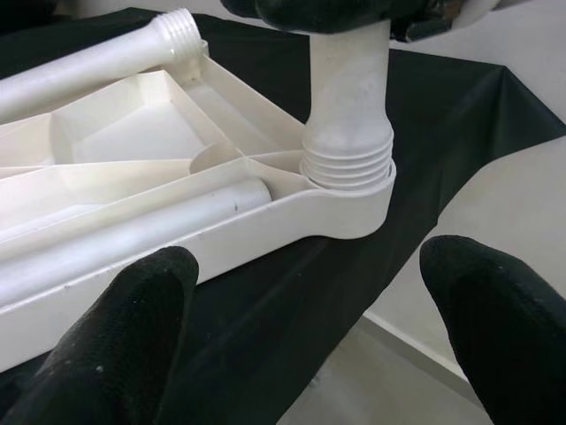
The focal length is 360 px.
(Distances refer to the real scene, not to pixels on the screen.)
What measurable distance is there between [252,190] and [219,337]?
0.275 feet

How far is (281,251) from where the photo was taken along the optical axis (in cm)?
21.8

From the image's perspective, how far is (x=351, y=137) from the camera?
0.607 ft

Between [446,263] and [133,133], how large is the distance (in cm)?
30.6

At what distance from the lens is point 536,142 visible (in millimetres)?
412

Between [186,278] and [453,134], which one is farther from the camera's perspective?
[453,134]

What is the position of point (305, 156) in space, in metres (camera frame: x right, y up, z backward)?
(0.012, 0.034, -0.209)

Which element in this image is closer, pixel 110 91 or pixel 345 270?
pixel 345 270

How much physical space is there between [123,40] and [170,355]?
33.0 cm

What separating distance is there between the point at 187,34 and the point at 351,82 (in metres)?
0.241

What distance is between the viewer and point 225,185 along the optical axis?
21.9 cm

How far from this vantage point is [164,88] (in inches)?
14.04

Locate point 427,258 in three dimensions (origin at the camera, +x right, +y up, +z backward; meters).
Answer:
(0.039, -0.012, -0.099)

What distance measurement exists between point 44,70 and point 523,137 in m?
0.500

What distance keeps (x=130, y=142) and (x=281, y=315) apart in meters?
0.209

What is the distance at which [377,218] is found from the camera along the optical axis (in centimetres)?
22.8

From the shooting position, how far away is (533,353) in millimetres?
63

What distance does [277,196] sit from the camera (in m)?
0.221

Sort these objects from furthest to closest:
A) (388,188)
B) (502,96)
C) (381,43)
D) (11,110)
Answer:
(502,96) → (11,110) → (388,188) → (381,43)

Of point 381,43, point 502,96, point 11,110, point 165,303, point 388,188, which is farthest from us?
point 502,96

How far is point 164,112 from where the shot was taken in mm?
349

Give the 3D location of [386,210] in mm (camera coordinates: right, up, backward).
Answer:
(67, 2, -236)
